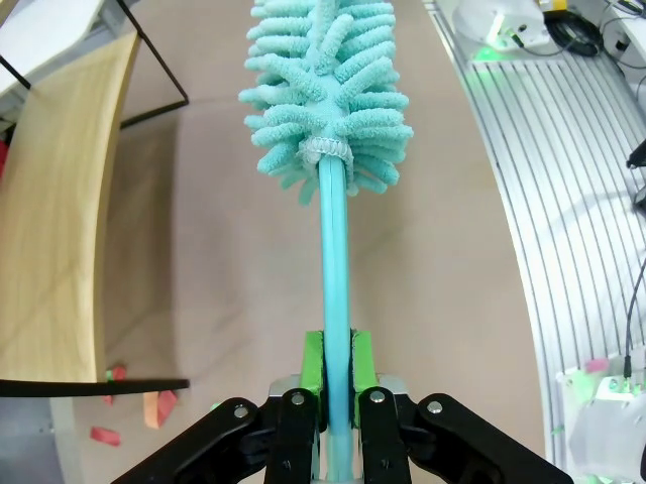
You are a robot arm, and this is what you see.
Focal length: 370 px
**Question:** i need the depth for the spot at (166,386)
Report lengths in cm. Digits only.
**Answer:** 34.3

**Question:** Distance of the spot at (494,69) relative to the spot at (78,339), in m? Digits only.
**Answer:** 0.785

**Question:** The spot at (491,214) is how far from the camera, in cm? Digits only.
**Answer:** 39.7

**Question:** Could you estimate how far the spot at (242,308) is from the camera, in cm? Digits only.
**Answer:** 40.2

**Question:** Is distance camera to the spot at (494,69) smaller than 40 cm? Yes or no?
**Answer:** no

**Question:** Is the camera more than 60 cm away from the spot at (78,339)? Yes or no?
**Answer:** no

